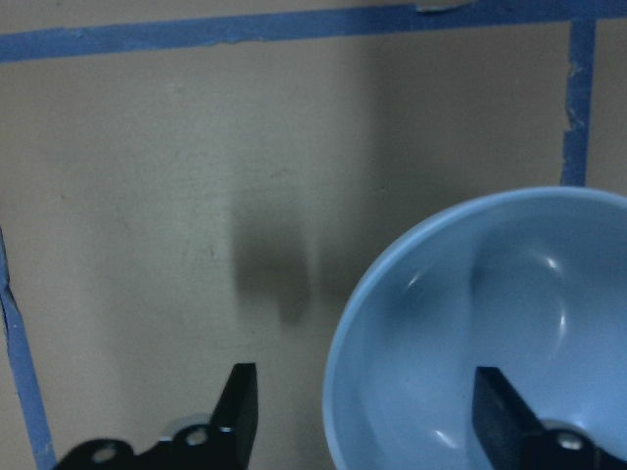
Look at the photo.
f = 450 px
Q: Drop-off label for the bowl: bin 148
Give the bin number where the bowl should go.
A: Bin 148
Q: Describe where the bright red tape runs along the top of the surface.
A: The tape along the top of the surface is blue, not red.
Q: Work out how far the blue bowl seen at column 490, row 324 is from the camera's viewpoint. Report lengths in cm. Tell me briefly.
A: Close to 18.9 cm.
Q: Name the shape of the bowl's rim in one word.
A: Round
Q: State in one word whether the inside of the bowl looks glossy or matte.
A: Glossy
